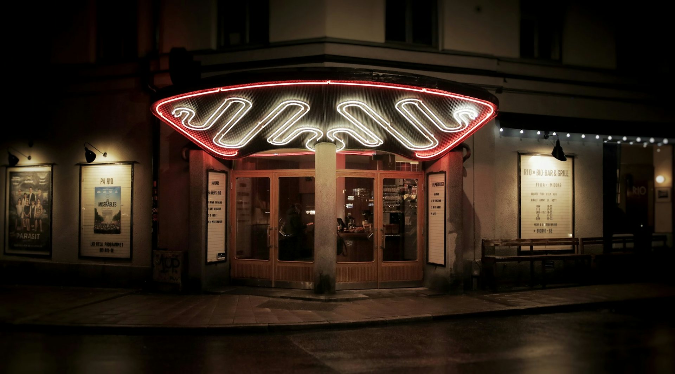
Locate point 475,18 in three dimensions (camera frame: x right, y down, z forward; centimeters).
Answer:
(354, -432, 1281)

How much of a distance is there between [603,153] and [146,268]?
1290 cm

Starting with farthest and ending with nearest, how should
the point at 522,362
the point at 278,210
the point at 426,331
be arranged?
the point at 278,210, the point at 426,331, the point at 522,362

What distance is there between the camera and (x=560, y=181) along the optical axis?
541 inches

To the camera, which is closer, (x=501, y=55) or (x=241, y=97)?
(x=241, y=97)

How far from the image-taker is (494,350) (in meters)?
7.20

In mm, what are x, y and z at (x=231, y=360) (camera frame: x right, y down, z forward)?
(-1445, 2368, 6824)

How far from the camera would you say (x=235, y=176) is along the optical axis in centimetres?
1281

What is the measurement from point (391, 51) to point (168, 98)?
211 inches

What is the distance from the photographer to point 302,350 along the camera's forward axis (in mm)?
7281

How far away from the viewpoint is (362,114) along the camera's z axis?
1038cm

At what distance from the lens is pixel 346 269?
1207 centimetres

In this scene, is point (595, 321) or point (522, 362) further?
point (595, 321)

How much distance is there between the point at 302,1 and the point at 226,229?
19.2ft

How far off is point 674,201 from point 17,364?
17.0 metres

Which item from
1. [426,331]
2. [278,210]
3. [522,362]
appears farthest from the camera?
[278,210]

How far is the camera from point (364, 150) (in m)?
12.4

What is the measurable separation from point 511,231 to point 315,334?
7003mm

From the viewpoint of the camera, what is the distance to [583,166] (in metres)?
14.0

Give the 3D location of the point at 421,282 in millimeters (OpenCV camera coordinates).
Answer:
(2116, 2389, 12539)

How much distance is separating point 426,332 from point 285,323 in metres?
2.43

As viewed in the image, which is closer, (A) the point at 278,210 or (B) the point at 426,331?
(B) the point at 426,331

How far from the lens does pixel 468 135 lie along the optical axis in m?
11.0
